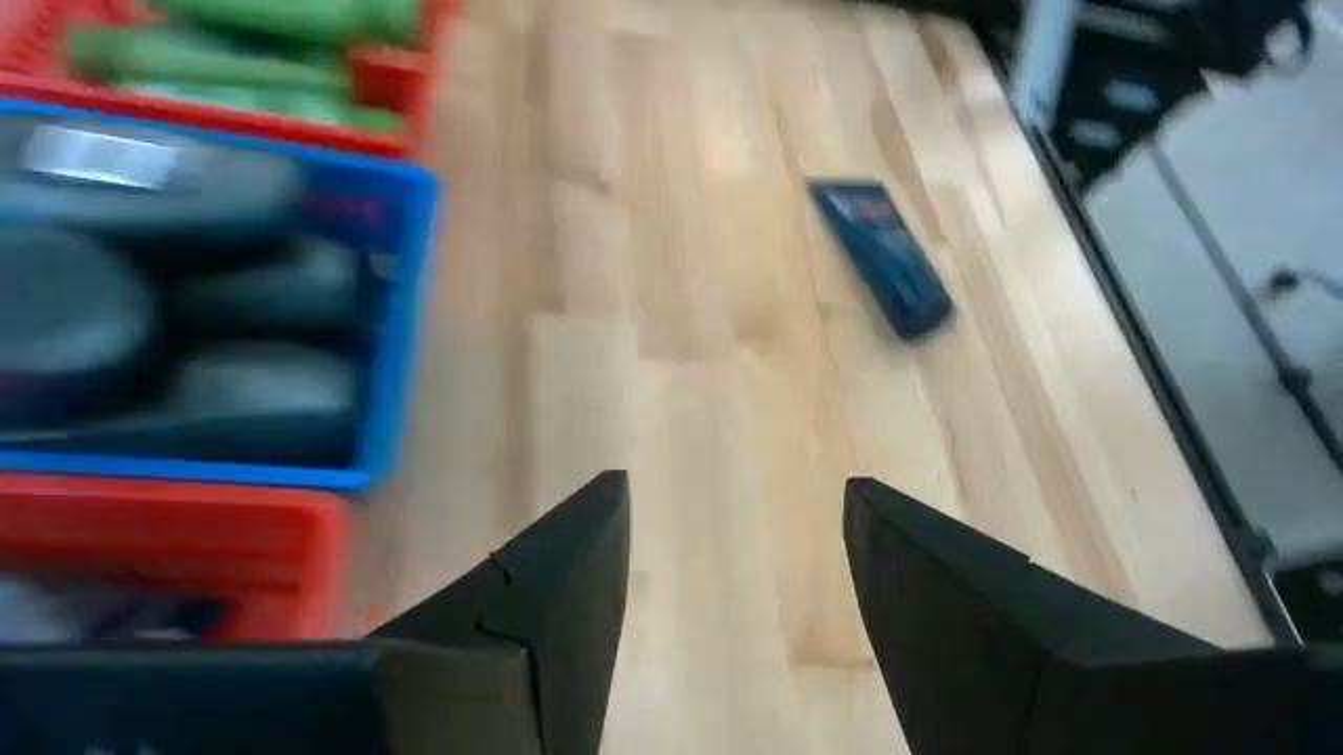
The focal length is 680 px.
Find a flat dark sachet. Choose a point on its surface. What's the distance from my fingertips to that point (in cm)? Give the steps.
Where the fingertips would meet: at (740, 503), depth: about 11.0 cm
Flat dark sachet: at (882, 259), depth: about 32.0 cm
Ahead = object depth - fingertip depth = 32.0 - 11.0 = 21.0 cm
Right of the fingertips: about 8.7 cm
Down from the fingertips: about -7.8 cm
Total distance = sqrt(ahead^2 + right^2 + down^2) = sqrt(21.0^2 + 8.7^2 + (-7.8)^2) = 24.0 cm
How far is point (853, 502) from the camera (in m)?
0.103
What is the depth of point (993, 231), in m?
0.382
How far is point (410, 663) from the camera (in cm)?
3.7
